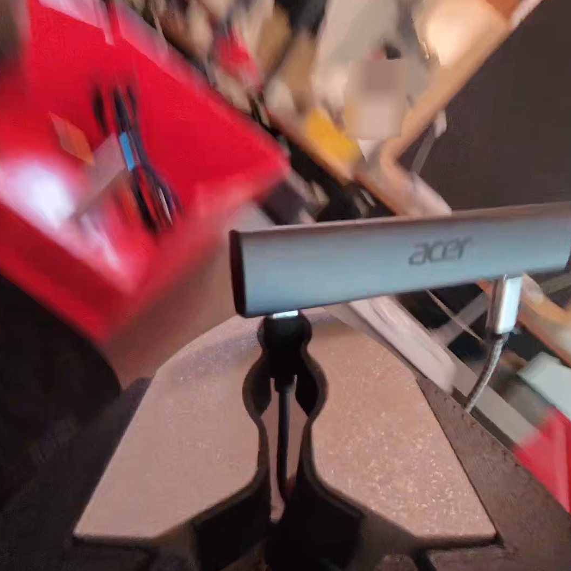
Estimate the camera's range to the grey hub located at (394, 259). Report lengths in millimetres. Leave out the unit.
119
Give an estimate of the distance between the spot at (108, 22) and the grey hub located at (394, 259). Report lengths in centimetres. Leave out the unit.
45.9
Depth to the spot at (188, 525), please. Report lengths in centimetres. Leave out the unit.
6.1
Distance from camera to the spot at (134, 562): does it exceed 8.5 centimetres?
No
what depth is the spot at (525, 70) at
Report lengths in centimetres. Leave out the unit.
56.1
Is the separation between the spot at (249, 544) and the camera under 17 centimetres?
Yes
